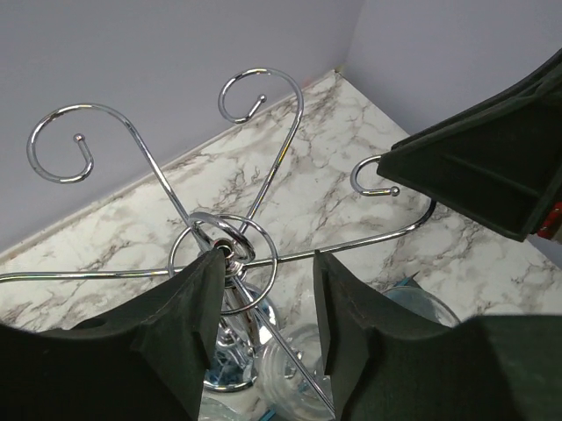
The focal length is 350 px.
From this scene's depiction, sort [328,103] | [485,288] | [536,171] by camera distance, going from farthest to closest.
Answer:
1. [328,103]
2. [485,288]
3. [536,171]

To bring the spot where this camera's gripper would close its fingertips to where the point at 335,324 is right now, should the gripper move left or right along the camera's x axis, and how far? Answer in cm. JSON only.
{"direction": "right", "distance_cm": 2.1}

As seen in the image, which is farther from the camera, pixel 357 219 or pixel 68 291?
pixel 357 219

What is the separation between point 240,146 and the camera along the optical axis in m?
0.608

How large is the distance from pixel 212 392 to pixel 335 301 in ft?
1.347

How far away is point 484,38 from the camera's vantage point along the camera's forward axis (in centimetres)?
51.4

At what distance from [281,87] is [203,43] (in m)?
0.222

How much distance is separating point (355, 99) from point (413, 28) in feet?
0.524

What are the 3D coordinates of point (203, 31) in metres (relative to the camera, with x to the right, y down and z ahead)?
(-0.103, -0.236, 0.437)

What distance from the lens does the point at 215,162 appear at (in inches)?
23.10

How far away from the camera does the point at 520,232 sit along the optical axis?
16.0cm

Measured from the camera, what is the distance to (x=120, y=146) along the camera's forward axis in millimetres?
489

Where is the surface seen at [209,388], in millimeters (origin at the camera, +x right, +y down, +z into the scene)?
(-95, 221, 435)

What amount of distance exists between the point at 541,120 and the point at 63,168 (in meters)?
0.504

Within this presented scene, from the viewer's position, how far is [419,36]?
58.6 centimetres

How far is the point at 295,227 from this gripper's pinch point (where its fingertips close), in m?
0.405

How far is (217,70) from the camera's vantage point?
505 mm

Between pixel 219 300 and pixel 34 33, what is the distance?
1.106 feet

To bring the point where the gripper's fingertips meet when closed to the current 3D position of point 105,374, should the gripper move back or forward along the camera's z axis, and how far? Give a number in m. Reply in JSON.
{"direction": "back", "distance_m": 0.095}

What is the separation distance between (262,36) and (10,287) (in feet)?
1.645

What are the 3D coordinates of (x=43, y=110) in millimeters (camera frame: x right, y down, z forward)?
(-263, -115, 373)

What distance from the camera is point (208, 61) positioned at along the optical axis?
0.482 meters

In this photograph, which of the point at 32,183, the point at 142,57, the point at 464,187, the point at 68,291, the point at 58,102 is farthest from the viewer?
the point at 68,291

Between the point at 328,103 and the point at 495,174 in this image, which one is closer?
the point at 495,174

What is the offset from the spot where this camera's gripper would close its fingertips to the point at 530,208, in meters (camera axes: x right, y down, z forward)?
(0.120, -0.022, 0.007)

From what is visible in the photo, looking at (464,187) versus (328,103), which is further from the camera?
(328,103)

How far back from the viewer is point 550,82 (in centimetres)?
13.5
